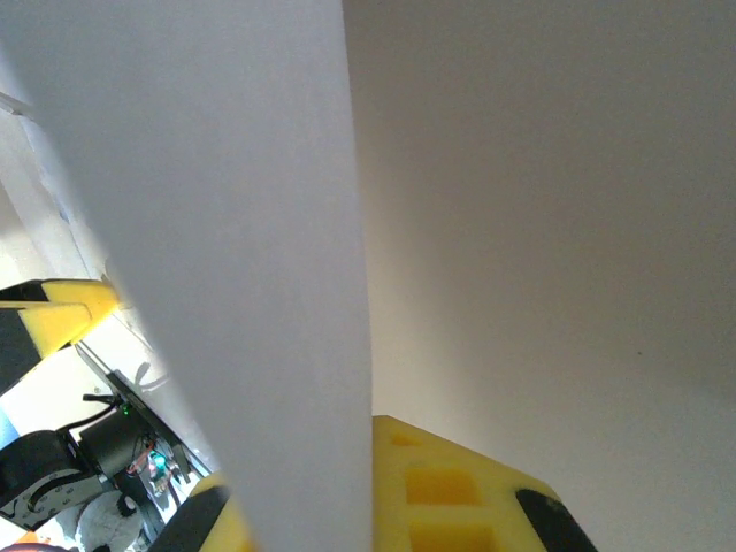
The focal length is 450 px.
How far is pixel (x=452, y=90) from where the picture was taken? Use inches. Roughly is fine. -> 4 in
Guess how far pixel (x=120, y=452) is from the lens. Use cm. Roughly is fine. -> 51 cm
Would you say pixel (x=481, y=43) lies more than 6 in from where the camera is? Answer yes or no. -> no
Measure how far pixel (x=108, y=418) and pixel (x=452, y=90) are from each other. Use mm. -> 575 mm
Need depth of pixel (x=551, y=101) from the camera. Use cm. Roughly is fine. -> 8 cm
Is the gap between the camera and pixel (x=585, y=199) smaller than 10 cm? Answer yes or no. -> yes
